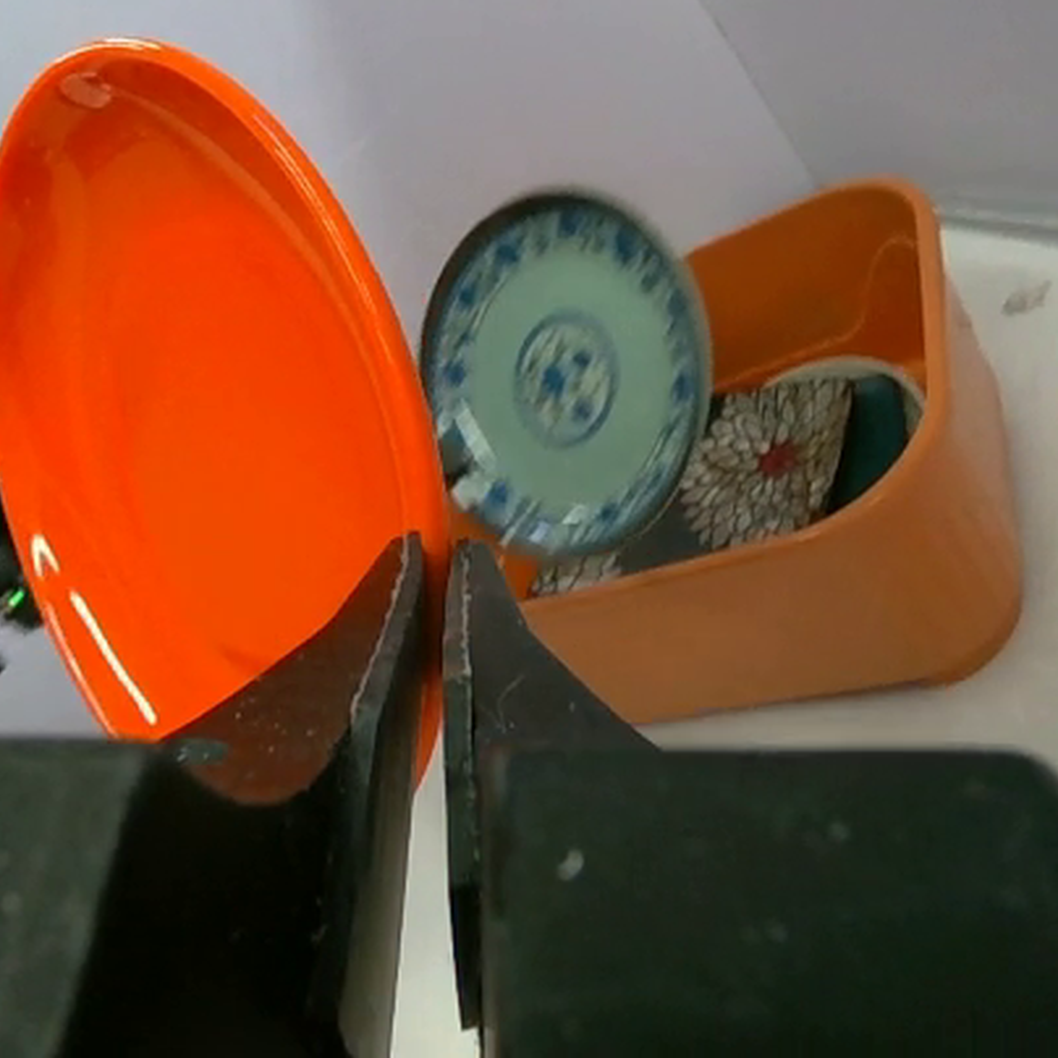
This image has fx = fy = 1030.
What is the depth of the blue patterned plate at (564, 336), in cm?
42.6
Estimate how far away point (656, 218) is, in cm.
92.4
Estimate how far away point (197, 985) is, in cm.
3.6
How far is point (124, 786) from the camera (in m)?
0.033
